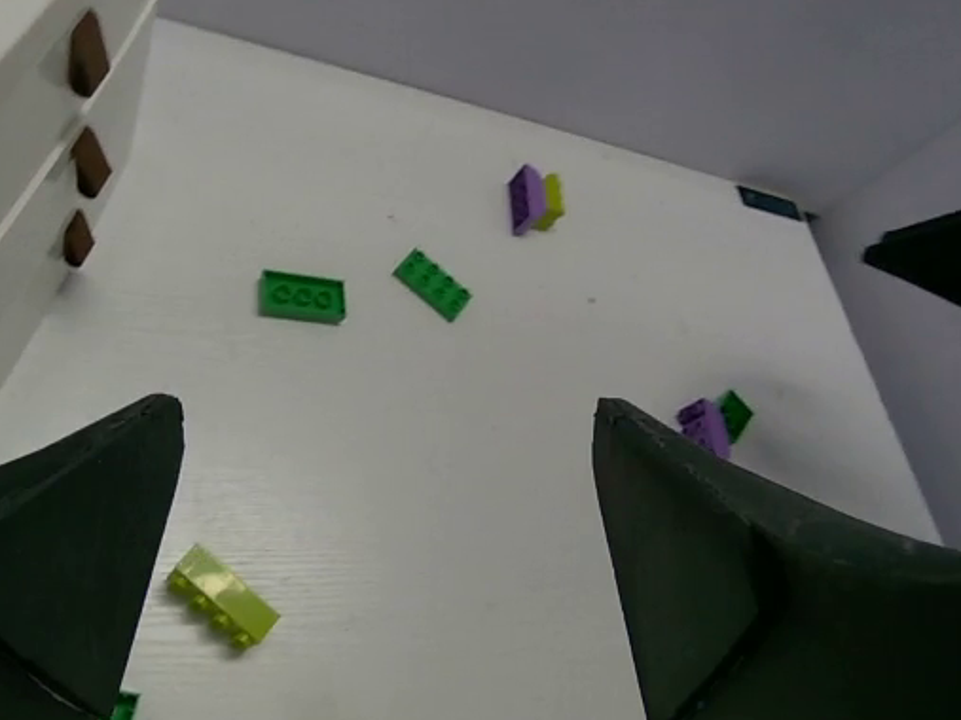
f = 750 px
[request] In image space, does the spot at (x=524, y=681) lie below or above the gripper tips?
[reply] In the shot, the spot at (x=524, y=681) is below the gripper tips.
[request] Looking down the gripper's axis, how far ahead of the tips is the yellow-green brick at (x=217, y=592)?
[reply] 6.7 centimeters from the fingertips.
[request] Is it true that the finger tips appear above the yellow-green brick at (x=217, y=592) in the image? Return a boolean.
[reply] True.
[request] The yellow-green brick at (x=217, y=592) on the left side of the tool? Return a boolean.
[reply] true
